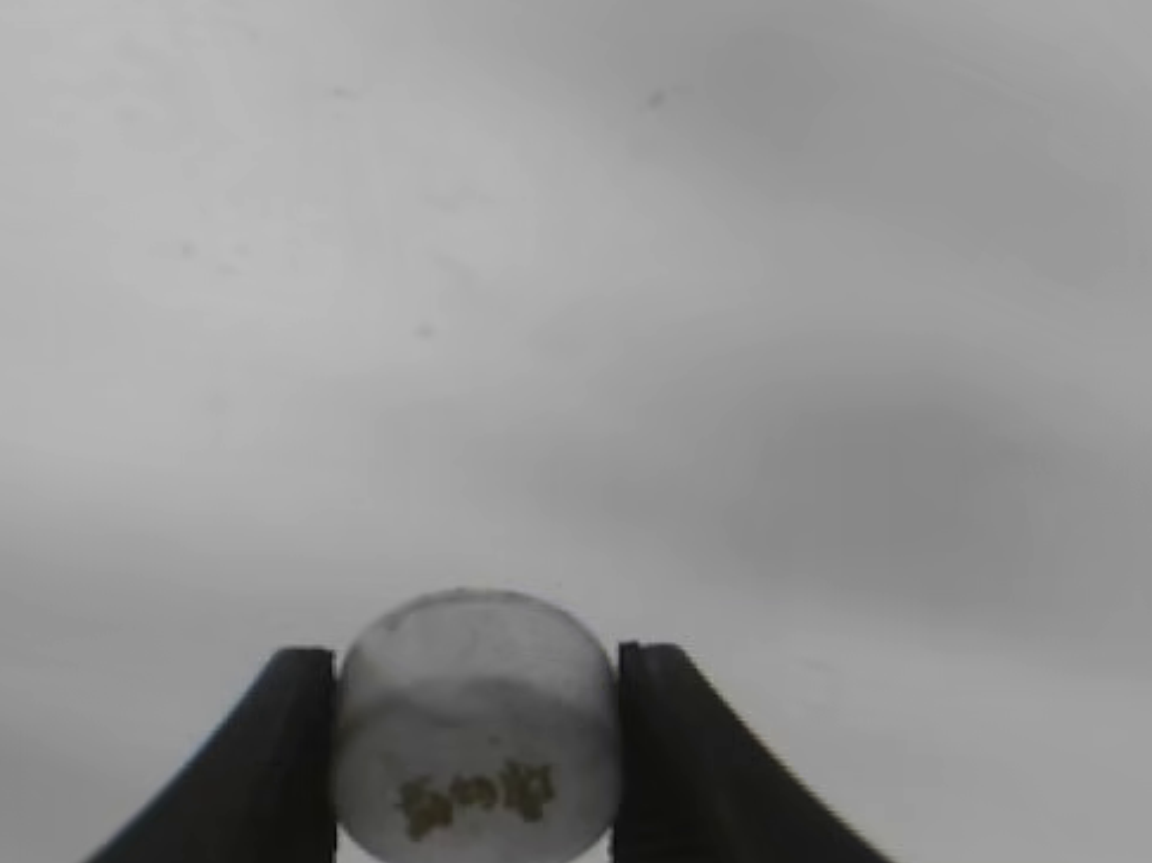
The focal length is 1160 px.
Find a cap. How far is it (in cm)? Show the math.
Pixel: (475, 738)
Edges: (335, 737), (617, 737)
Size in pixels = 617 - 335 = 282 px
True size ≈ 2.7 cm
Depth = focal length * true size / size in pixels = 1160 * 2.7 / 282 = 11.1 cm
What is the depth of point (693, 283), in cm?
23.5
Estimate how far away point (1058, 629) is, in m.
0.27
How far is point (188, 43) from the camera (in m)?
0.22
